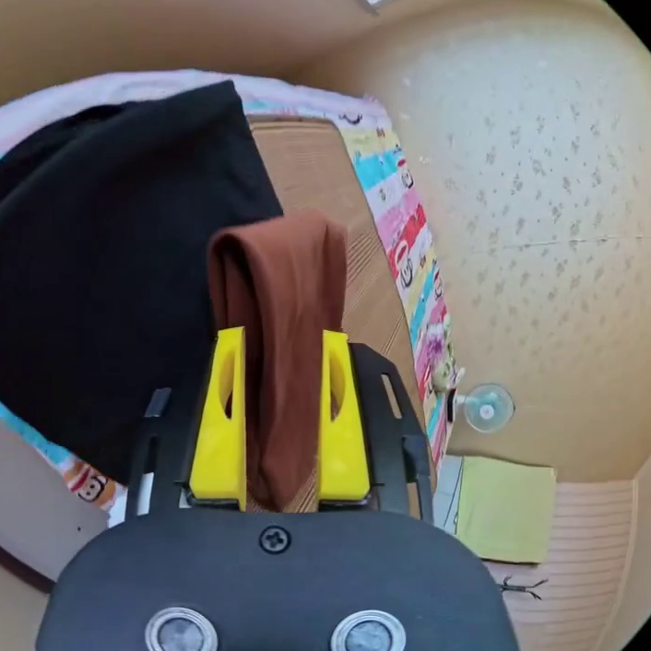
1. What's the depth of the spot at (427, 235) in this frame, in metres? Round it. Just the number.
1.28
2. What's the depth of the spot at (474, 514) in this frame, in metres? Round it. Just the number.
1.66
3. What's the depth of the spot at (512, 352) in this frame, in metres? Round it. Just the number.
1.44
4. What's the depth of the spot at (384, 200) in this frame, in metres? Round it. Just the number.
0.88
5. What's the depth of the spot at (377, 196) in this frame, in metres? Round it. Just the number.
0.84
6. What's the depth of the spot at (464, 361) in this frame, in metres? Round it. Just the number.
1.63
